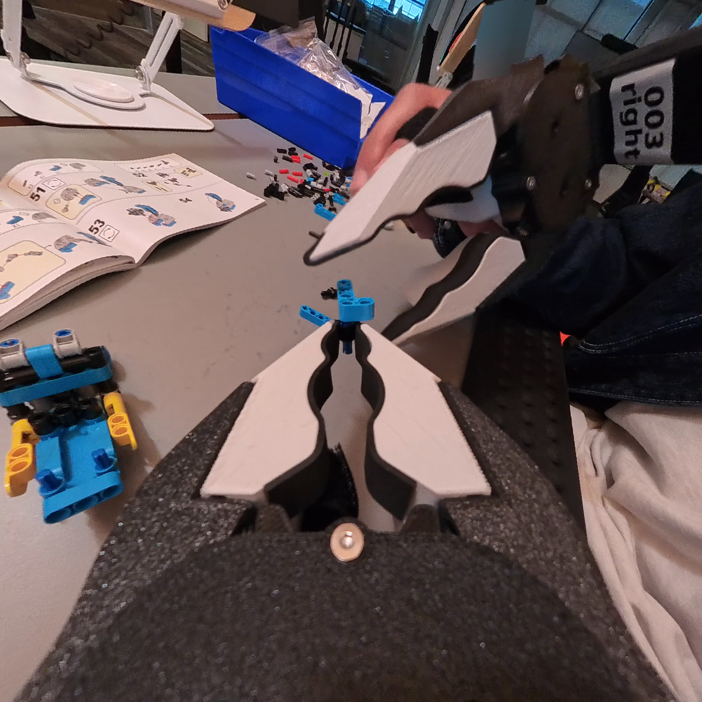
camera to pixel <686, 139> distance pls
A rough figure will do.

12 centimetres from the camera.

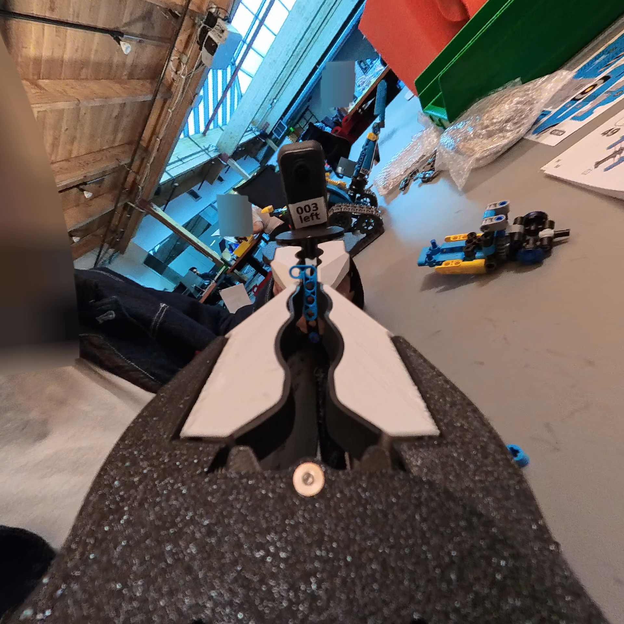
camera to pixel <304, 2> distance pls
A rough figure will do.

468 centimetres from the camera.

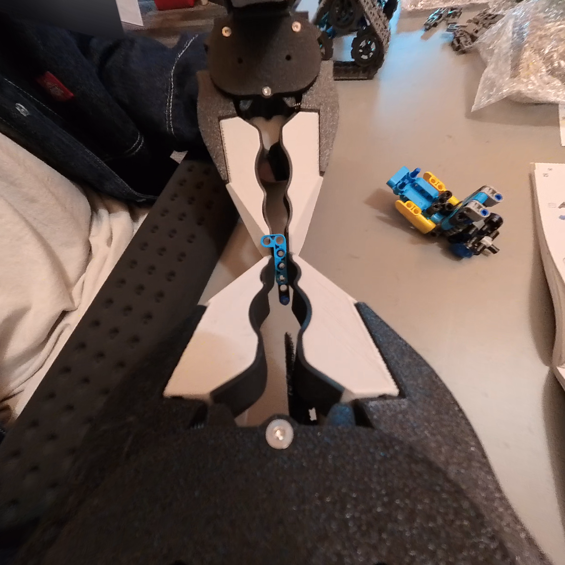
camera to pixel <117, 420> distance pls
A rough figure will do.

6 centimetres from the camera.

